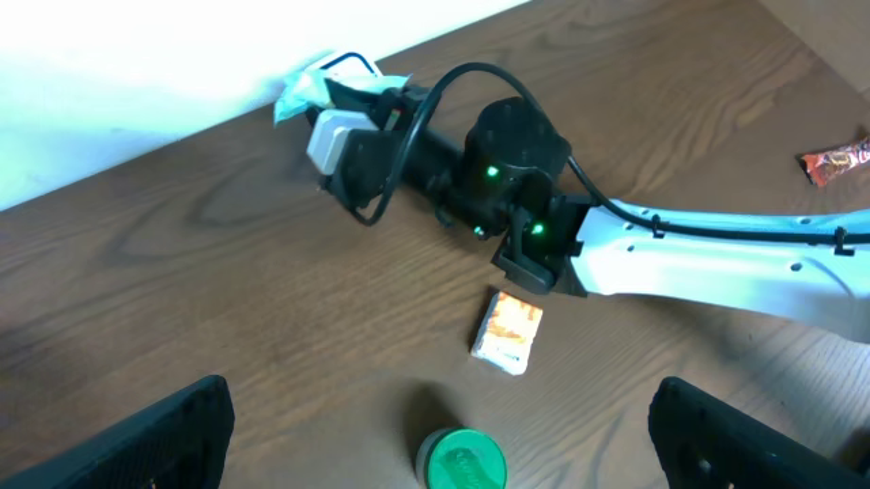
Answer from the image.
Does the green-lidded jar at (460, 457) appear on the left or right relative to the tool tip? Right
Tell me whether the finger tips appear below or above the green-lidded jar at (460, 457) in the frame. Above
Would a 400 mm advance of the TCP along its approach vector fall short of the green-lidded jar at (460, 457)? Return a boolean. False
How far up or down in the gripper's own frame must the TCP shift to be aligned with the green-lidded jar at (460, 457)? Down 240 mm
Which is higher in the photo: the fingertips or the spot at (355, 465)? The fingertips
